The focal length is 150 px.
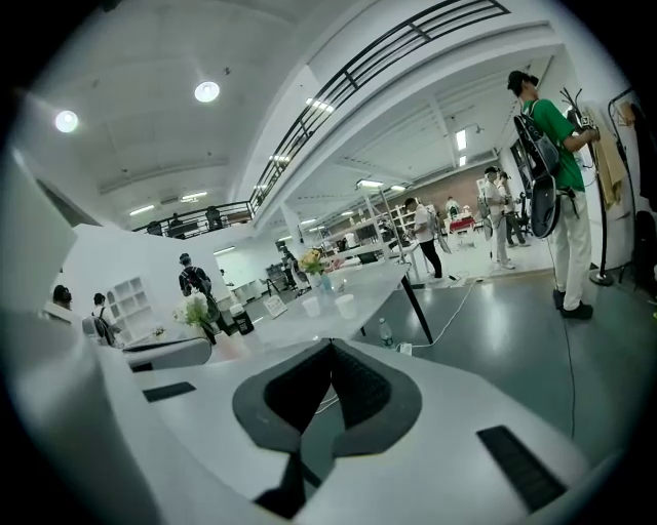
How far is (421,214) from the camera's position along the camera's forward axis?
2.389 meters

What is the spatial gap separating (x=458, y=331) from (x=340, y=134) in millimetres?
2848

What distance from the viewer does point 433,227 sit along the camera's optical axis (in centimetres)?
233.5

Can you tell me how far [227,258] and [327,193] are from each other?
405.7 centimetres

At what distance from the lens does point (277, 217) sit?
4.699 metres

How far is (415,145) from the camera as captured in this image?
9.222 feet

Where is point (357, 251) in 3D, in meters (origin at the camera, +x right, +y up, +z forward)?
(0.473, 0.226, 2.868)

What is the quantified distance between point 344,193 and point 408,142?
2729mm

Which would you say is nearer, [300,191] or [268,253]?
[300,191]

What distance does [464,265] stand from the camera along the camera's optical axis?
2.525 m

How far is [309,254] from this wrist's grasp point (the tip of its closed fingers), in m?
0.887

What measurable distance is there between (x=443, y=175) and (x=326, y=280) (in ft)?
19.606

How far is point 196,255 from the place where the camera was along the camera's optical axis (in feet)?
9.412

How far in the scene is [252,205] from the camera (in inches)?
196.86

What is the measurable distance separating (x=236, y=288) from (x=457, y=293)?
581.5 cm

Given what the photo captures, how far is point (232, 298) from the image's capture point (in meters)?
3.069

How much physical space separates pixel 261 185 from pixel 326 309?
500.5cm

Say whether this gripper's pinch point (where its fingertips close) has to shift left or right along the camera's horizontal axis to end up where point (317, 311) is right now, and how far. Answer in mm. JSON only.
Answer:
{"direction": "left", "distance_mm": 60}

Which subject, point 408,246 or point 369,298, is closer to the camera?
point 369,298

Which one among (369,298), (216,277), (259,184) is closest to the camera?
(369,298)

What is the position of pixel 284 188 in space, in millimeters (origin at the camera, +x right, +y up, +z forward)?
(-1106, 1760, 3296)

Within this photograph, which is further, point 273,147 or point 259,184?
point 259,184

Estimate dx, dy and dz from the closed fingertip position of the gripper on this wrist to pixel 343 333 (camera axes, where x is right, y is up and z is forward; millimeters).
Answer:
(42, -172, 363)

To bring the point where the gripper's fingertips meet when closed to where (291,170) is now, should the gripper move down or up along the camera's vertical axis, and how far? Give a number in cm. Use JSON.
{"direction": "up", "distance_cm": 197.8}

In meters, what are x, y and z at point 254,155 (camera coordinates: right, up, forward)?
(-2.425, 3.360, 3.903)

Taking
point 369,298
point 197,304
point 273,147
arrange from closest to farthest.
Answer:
1. point 197,304
2. point 369,298
3. point 273,147

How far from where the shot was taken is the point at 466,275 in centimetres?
214.2
